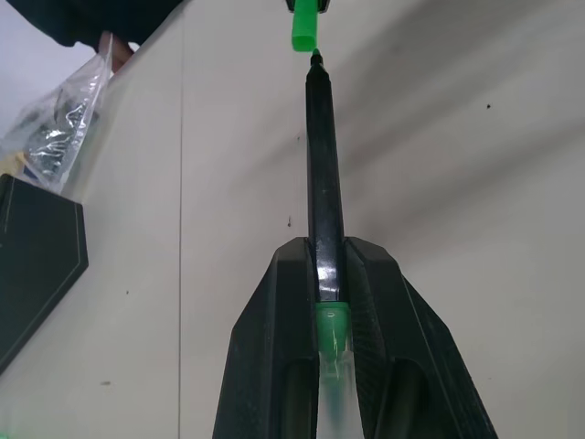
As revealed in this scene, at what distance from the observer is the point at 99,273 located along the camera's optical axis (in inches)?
14.52

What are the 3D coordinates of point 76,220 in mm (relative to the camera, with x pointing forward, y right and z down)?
(432, -262, -1)

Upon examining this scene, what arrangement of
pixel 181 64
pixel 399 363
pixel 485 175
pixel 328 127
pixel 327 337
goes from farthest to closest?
pixel 181 64
pixel 485 175
pixel 328 127
pixel 327 337
pixel 399 363

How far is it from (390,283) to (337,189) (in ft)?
0.129

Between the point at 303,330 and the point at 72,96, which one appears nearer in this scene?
the point at 303,330

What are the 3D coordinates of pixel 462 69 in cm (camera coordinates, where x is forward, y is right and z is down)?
(18.0, 8.5, -7.7)

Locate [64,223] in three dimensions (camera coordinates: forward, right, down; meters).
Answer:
(0.411, -0.264, 0.002)

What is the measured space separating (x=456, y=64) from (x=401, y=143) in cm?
4.9

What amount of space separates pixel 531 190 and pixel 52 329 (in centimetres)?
45.3

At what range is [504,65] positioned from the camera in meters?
0.167

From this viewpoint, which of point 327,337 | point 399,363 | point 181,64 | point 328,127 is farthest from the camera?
point 181,64

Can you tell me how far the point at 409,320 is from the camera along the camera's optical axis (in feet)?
0.213

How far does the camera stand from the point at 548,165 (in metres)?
0.139

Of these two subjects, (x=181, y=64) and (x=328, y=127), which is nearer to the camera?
(x=328, y=127)

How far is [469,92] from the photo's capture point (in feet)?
0.567

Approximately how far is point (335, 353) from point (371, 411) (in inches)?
0.64

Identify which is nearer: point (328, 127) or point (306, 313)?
point (306, 313)

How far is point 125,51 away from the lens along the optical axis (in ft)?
2.073

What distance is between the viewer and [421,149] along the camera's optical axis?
0.579 ft

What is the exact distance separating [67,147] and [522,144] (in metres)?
0.519

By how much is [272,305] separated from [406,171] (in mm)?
130

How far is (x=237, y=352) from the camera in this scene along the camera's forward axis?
0.064 m

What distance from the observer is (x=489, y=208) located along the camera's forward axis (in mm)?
146
